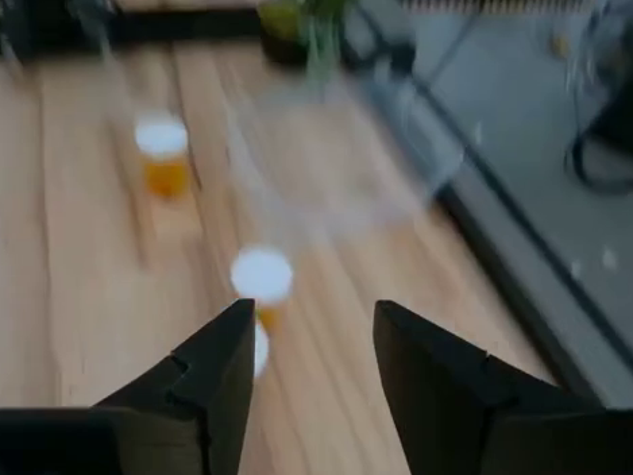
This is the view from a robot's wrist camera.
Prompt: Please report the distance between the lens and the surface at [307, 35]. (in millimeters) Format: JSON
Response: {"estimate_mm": 527}

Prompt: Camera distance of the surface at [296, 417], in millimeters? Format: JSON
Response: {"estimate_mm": 325}

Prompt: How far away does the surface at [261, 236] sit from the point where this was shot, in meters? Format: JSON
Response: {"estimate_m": 0.416}

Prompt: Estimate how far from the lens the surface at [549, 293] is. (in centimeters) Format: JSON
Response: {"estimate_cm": 43.7}

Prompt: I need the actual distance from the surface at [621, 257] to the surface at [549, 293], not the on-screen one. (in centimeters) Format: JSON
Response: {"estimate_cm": 162.3}

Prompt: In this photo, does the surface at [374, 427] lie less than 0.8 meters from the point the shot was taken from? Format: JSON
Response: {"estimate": true}

